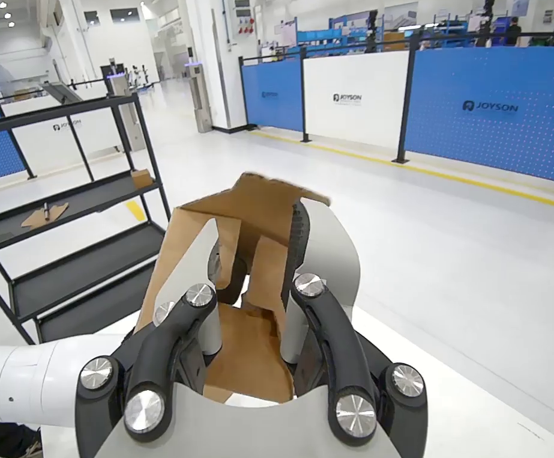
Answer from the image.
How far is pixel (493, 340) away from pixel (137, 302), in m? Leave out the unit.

1.654

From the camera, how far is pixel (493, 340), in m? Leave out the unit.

1.290

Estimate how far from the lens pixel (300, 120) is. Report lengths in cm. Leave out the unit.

392.0

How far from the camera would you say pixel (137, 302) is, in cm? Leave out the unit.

139.3

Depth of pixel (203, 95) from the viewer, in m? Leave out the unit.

4.406

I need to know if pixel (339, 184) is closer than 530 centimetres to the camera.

Yes

